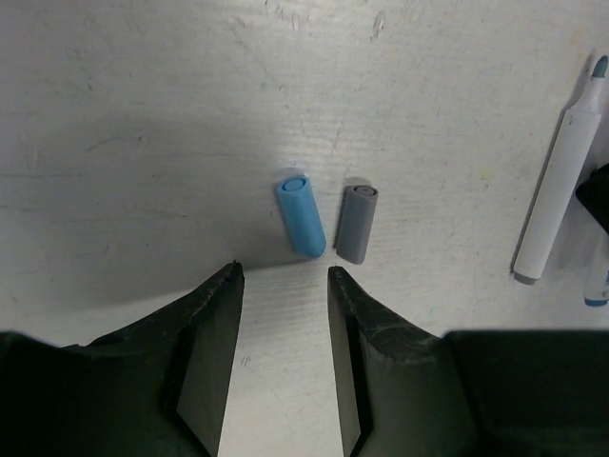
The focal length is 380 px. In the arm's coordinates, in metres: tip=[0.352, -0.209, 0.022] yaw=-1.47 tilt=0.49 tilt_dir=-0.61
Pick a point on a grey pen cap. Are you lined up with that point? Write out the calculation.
Grey pen cap: pixel (358, 202)
Where the gripper would land: (278, 263)
Error right in the image ~ 0.029 m
Error up in the image ~ 0.028 m
Image right, in the arm's axes = (cos(yaw), sin(yaw)) = (cos(-1.47), sin(-1.47)) = (0.101, -0.995)
Image up, in the arm's axes = (-sin(yaw), cos(yaw)) = (0.995, 0.101)
Move = error right * image right + error up * image up = 0.029 * (0.101, -0.995) + 0.028 * (0.995, 0.101) = (0.031, -0.026) m
Goal = tip + move = (0.352, -0.209) + (0.031, -0.026) = (0.383, -0.235) m
Distance to move = sqrt(0.031**2 + (-0.026)**2) = 0.040 m
Lined up (within 0.02 m)? 0.040 >= 0.02, so no
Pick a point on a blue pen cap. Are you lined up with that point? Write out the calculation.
Blue pen cap: pixel (295, 192)
Where the gripper would land: (278, 263)
Error right in the image ~ 0.004 m
Error up in the image ~ 0.036 m
Image right, in the arm's axes = (cos(yaw), sin(yaw)) = (cos(-1.47), sin(-1.47)) = (0.101, -0.995)
Image up, in the arm's axes = (-sin(yaw), cos(yaw)) = (0.995, 0.101)
Move = error right * image right + error up * image up = 0.004 * (0.101, -0.995) + 0.036 * (0.995, 0.101) = (0.036, 0.000) m
Goal = tip + move = (0.352, -0.209) + (0.036, 0.000) = (0.388, -0.209) m
Distance to move = sqrt(0.036**2 + 0.000**2) = 0.036 m
Lined up (within 0.02 m)? 0.036 >= 0.02, so no
